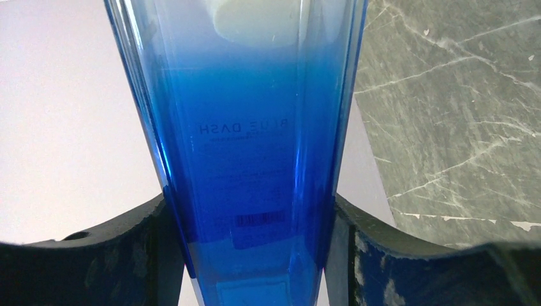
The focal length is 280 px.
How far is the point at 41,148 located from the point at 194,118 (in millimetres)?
627

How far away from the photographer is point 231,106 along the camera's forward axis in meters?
0.078

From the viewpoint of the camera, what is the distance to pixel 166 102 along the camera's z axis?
0.245ft

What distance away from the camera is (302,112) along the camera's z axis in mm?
83

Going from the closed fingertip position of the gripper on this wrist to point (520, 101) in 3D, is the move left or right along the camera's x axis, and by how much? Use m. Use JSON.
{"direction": "right", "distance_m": 0.258}

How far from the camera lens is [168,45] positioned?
70 millimetres

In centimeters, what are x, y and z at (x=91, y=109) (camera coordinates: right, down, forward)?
(-36.5, -9.2, 56.0)

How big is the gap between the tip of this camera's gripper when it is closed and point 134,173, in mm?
502

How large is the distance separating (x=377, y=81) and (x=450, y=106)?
17.2cm

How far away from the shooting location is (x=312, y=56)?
7.7cm

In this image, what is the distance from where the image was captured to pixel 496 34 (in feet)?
0.921

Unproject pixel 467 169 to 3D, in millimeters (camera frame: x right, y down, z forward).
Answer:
(260, 19, 358)

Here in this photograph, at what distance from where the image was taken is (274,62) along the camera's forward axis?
0.075 m

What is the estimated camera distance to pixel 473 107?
328 millimetres

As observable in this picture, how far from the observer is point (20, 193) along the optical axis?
0.531 metres

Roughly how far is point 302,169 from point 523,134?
0.310m

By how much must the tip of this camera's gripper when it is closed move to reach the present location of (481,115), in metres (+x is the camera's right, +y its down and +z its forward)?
(0.255, -0.063, 0.171)

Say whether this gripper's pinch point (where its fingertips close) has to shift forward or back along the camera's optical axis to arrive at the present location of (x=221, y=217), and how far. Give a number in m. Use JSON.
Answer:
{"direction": "back", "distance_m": 0.053}

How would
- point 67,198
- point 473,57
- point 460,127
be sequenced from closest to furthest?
point 473,57 < point 460,127 < point 67,198

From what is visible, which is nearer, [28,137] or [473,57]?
[473,57]

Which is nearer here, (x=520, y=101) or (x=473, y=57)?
(x=520, y=101)

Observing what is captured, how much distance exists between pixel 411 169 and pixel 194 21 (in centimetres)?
49.4

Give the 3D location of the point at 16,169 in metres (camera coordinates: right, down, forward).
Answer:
(-0.497, 0.028, 0.534)

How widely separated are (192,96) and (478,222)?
0.426 metres

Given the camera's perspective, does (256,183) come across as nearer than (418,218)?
Yes

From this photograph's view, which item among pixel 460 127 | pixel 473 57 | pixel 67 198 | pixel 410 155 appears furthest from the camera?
pixel 67 198
